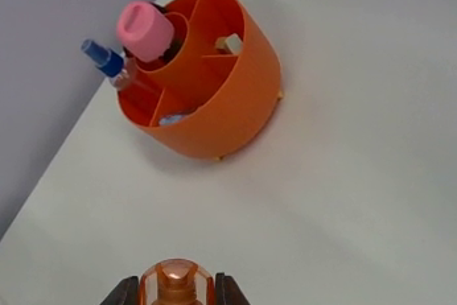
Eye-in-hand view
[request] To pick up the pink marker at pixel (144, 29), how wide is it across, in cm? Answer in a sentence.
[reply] Measured across, the pink marker at pixel (144, 29) comes to 4.8 centimetres.
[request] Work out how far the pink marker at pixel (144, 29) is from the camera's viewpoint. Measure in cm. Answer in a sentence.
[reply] In camera coordinates, the pink marker at pixel (144, 29) has a depth of 42.9 centimetres.
